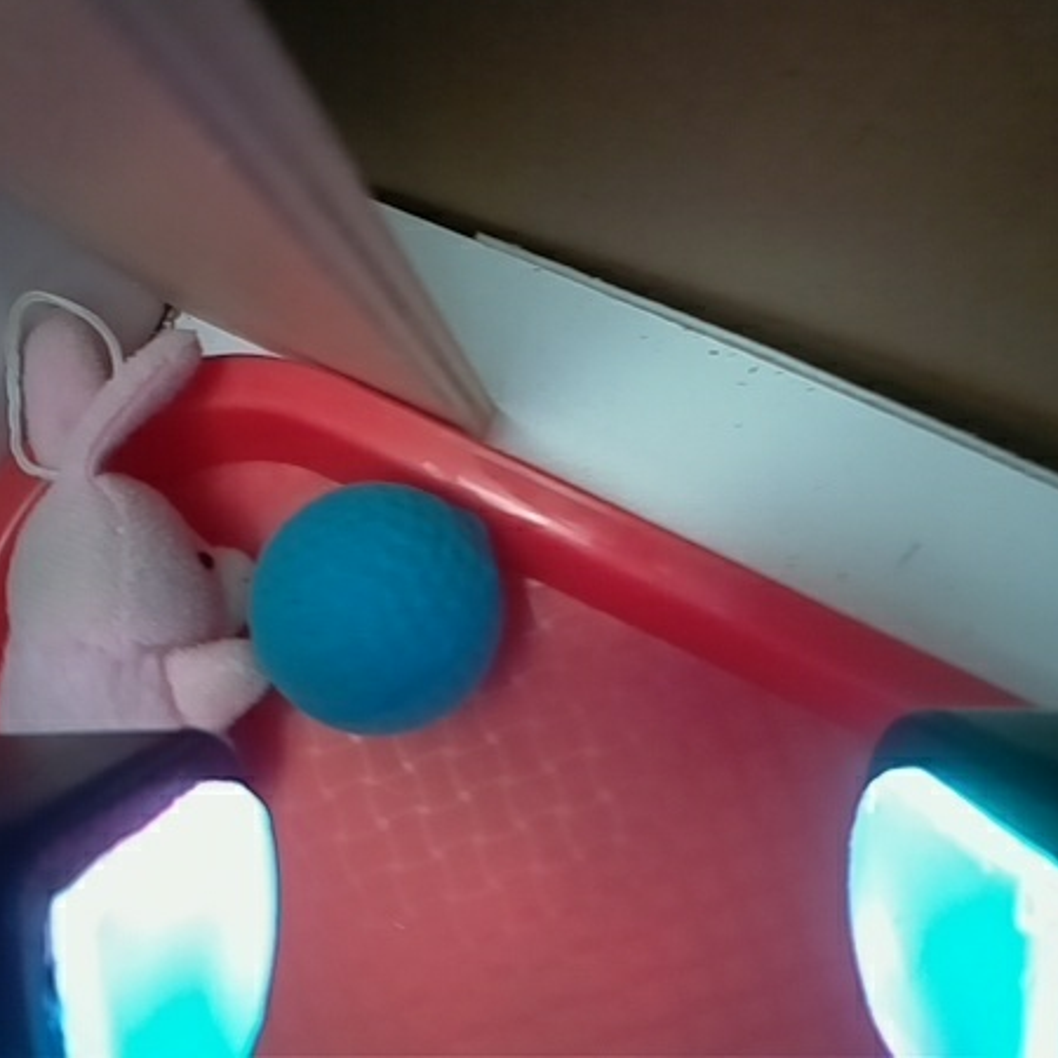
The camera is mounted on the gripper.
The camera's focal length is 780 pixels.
1. If you reflected this image in a mirror held along its side edge, would the reflection show the blue ball to the right or left of the pink plush rabbit?
left
2. If the blue ball started tipping sideways toward the pink plush rabbit, which side of the blue ball, left or right as the camera sees it, would need a brace?
left
